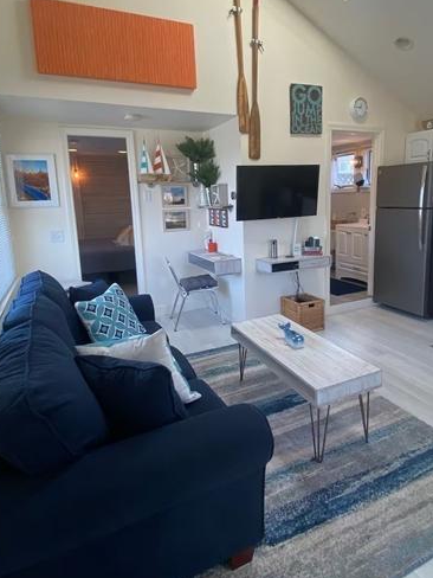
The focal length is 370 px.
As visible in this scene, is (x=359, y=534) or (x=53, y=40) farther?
(x=53, y=40)

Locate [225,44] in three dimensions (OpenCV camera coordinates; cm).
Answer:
(9, -230, 329)

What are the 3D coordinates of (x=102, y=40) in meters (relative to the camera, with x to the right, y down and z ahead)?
(-0.88, -1.95, 2.83)

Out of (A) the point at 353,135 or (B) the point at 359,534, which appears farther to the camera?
(A) the point at 353,135

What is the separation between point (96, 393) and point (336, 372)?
1.27 meters

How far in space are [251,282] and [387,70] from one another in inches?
108

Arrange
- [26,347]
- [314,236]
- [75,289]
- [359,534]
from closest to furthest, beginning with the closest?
[26,347], [359,534], [75,289], [314,236]

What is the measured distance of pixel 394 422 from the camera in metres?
2.43

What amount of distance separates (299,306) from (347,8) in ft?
9.46

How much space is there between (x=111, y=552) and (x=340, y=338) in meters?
2.95

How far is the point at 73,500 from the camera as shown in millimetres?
1155

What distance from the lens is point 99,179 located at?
6171 mm

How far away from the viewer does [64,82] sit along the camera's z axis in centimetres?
286

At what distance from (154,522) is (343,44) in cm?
435

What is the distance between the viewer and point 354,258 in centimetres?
580

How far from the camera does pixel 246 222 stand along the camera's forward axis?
3807 mm

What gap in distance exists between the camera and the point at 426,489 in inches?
74.9

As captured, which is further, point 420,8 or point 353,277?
point 353,277

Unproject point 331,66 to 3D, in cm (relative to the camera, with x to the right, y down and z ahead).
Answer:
(126, -242, 374)

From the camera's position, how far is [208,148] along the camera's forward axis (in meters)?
4.00

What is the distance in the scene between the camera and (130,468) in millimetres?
1222

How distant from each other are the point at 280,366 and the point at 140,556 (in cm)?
117

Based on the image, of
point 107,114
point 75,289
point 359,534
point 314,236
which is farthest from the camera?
point 314,236
